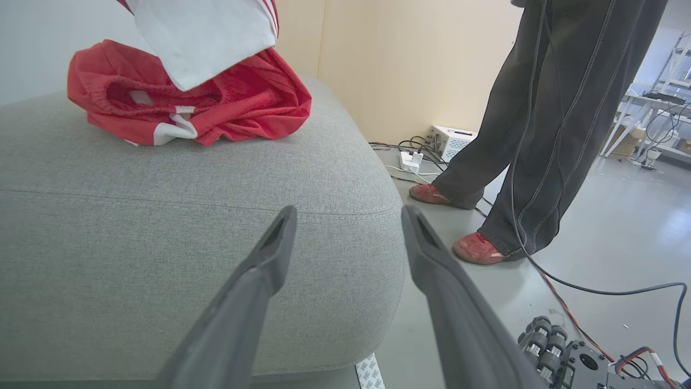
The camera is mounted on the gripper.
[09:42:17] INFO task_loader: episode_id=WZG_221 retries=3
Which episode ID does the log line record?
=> The episode ID is WZG_221.
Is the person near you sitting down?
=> No, they're standing.
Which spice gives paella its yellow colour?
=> Saffron.
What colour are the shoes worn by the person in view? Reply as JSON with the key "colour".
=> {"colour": "red"}
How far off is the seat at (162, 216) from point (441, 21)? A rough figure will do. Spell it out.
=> Sixty inches
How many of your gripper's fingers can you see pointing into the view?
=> Two gripper fingers are visible.
